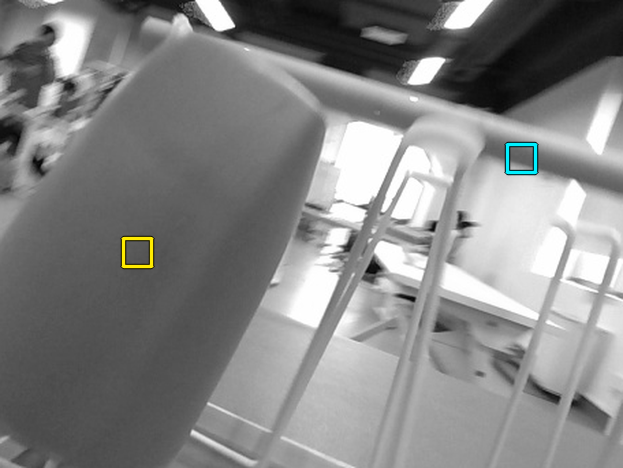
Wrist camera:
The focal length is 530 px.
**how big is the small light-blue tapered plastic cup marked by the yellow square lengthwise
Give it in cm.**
10.9 cm

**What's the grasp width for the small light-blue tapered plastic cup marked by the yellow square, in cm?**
6.8 cm

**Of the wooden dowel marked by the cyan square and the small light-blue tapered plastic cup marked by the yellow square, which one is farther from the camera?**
The wooden dowel

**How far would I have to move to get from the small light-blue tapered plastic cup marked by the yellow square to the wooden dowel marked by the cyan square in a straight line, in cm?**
13.2 cm

